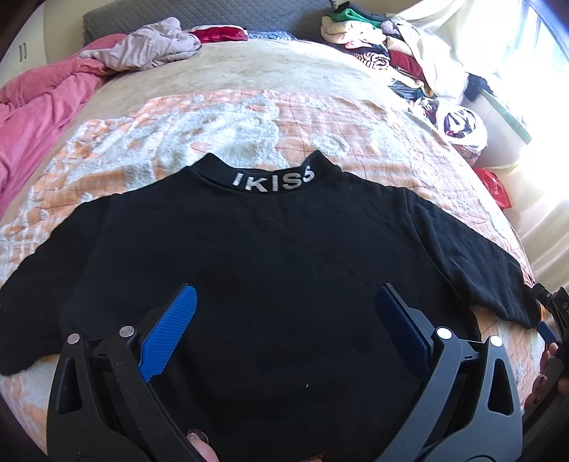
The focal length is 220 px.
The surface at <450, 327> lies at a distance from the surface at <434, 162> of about 330 mm.
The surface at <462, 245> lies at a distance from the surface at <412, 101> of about 1452 mm.
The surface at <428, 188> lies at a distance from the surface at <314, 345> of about 292 mm.
